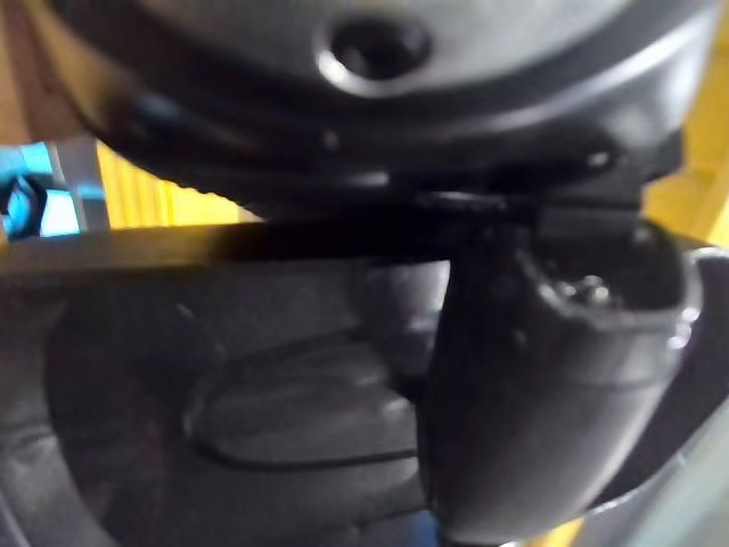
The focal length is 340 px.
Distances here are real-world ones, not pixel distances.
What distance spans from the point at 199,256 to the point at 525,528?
8.7 centimetres

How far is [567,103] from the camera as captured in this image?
0.141ft

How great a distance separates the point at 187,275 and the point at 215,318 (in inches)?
0.47

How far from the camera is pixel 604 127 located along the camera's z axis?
0.045m

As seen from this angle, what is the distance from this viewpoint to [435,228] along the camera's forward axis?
0.072 metres

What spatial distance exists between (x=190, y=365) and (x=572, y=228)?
0.087 m

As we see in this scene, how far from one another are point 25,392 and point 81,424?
0.015 m

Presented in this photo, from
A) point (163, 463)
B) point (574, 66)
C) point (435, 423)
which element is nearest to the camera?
point (574, 66)

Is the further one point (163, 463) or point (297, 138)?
point (163, 463)

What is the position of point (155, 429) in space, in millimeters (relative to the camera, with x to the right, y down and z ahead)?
(-61, 37, 92)

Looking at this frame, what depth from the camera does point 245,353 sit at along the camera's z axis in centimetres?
8.5

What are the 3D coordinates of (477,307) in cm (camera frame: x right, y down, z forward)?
(1.6, 0.2, 5.6)

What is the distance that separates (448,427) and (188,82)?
0.069 m

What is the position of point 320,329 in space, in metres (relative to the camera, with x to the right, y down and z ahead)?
(-0.015, 0.009, 0.085)

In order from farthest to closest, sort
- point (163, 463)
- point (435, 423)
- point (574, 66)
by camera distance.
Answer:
point (163, 463) > point (435, 423) > point (574, 66)

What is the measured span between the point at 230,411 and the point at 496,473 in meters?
0.069

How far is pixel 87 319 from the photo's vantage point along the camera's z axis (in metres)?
0.076

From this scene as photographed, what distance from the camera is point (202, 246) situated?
80 millimetres

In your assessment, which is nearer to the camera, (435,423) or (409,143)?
(409,143)

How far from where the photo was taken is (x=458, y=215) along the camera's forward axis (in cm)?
6.5

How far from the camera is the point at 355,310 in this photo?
84 mm

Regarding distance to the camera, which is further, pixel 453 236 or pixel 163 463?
pixel 163 463

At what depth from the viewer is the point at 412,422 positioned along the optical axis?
0.102 metres
